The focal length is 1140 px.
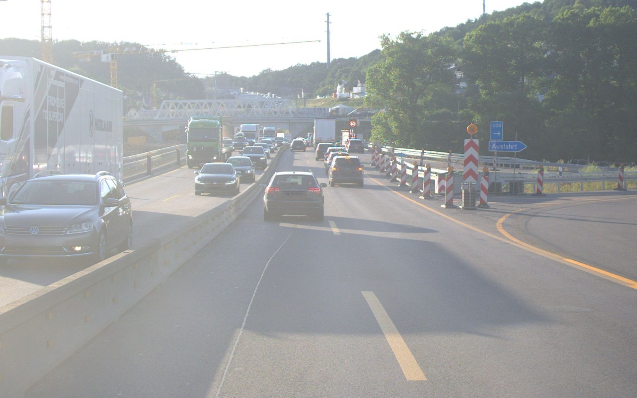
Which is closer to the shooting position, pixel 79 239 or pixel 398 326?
pixel 398 326

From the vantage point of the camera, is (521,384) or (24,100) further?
(24,100)

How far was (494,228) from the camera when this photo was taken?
3012 centimetres

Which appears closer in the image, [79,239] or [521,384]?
[521,384]

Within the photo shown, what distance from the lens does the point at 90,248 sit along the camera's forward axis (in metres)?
18.1

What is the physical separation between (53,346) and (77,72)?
21686 millimetres

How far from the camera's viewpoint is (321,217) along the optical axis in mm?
31905

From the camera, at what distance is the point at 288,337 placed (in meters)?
10.8

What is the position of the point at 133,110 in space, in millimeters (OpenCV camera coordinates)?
(-6298, -2887, 39168)

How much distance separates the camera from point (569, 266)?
1890cm

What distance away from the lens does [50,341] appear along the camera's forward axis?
8.47 m

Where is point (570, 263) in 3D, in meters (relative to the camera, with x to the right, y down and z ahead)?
(4.40, 1.18, 19.67)

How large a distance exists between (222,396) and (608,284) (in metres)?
9.64

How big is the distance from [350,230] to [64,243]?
11527mm

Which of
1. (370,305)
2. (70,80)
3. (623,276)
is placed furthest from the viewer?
(70,80)

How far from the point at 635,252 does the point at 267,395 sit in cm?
1584

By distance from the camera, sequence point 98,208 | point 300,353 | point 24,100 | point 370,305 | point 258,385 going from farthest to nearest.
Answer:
1. point 24,100
2. point 98,208
3. point 370,305
4. point 300,353
5. point 258,385

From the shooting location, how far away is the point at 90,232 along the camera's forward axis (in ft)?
59.3

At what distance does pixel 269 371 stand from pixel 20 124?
16366mm

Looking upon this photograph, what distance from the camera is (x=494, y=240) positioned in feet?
85.0

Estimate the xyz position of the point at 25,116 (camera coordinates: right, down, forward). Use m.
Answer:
(-6.33, -1.70, 24.70)

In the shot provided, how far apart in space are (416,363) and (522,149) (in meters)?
46.0

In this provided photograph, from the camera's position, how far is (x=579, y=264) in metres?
19.6
